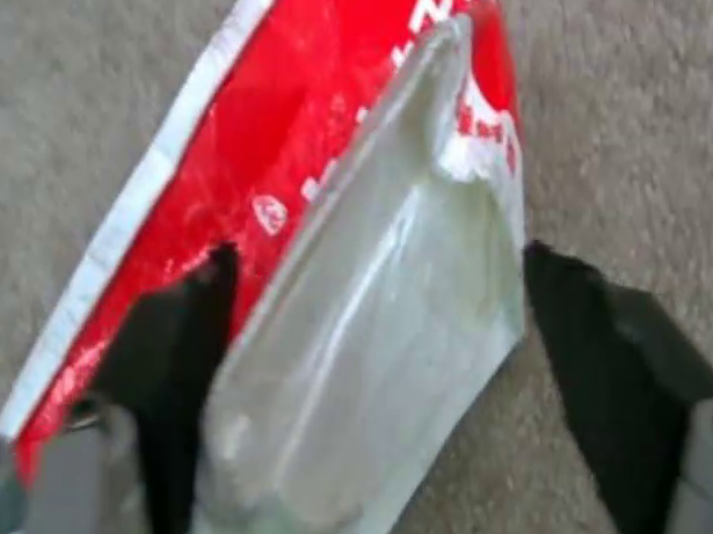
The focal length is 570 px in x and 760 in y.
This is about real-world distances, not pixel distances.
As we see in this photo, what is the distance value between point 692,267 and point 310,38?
0.12 m

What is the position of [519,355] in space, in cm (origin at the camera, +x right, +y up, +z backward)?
(4.7, -1.9, -16.4)

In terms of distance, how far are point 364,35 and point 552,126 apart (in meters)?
0.06

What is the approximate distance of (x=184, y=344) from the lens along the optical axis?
0.319 ft

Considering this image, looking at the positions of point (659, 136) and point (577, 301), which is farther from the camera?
point (659, 136)

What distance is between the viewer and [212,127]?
0.539 feet

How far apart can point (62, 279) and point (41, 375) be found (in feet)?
0.07

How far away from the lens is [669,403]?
0.09 meters

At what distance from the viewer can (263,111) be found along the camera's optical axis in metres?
0.17

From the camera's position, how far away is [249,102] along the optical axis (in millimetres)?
166

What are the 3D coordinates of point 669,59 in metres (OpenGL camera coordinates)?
(0.098, 0.049, -0.181)

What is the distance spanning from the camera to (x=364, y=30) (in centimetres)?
16.8

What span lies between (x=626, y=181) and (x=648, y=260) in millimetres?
19

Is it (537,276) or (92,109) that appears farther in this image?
(92,109)

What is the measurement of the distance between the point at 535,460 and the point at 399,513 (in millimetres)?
44

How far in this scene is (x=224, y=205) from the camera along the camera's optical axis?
16.2 cm

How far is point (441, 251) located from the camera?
0.13 m

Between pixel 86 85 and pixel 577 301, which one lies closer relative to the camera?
pixel 577 301

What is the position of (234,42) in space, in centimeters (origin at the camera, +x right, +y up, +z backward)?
(-3.6, 5.0, -16.7)

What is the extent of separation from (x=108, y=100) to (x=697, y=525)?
0.550ft

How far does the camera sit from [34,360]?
6.01 inches
